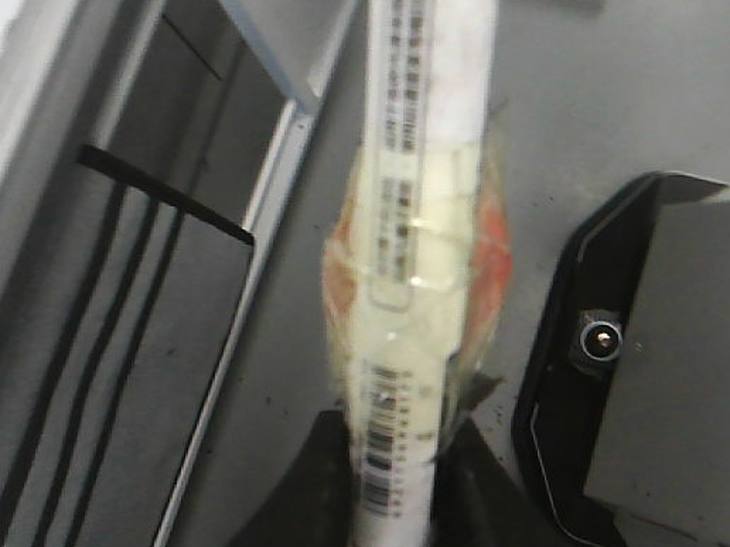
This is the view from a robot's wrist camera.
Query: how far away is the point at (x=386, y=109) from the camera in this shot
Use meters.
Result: around 0.080 m
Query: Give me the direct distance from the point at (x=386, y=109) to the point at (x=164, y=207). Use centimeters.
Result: around 40.5 cm
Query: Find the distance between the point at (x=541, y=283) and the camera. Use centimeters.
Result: around 103.3 cm
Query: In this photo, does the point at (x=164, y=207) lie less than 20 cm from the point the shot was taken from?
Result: no
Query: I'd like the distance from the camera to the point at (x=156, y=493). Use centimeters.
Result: around 60.0 cm
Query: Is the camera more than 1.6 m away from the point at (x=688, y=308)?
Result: no
